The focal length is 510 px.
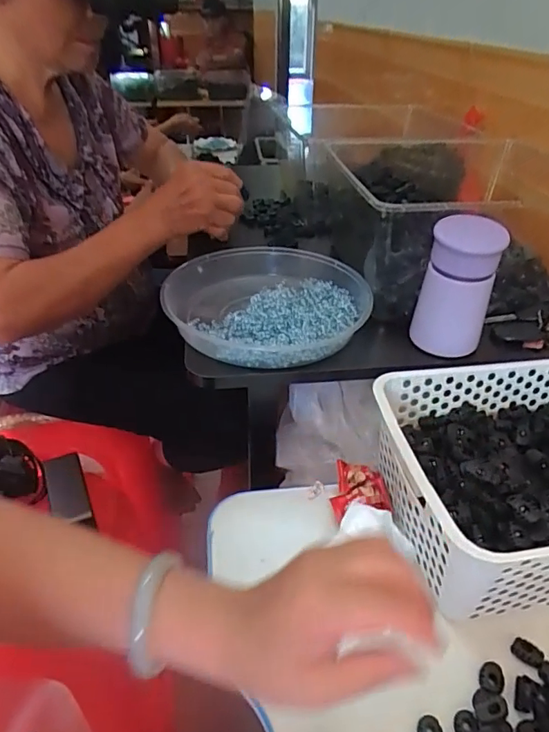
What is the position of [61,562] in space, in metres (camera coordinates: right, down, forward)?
(-0.138, 0.127, 0.328)

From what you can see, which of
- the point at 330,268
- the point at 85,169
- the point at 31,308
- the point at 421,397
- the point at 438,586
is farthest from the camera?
the point at 85,169

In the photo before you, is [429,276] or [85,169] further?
[85,169]

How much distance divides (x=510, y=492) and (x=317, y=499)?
0.182 metres

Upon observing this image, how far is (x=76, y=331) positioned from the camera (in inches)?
31.47

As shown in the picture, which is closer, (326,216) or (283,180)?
(326,216)

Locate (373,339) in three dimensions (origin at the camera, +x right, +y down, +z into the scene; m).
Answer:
(0.114, -0.031, 0.583)

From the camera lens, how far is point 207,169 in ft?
2.159

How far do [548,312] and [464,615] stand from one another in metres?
0.390

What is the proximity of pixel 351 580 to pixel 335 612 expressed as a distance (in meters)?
0.018

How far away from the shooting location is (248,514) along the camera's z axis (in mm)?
515

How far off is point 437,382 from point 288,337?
6.18 inches

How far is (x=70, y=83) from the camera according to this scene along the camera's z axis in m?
0.894

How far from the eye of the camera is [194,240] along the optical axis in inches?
33.44

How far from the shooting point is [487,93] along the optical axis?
1236 millimetres

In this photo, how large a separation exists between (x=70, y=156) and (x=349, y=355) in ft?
1.935

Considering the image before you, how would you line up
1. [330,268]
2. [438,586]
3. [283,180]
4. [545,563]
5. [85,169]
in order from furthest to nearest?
[283,180] > [85,169] > [330,268] > [438,586] > [545,563]

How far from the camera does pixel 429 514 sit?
1.311 ft

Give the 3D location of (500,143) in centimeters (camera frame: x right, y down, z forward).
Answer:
(38.9, -38.3, 87.3)

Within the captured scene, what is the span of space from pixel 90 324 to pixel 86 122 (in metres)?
0.378

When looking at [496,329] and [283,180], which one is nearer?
[496,329]

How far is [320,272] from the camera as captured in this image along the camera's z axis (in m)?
0.683

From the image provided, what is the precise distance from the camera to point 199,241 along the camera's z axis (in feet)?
2.795
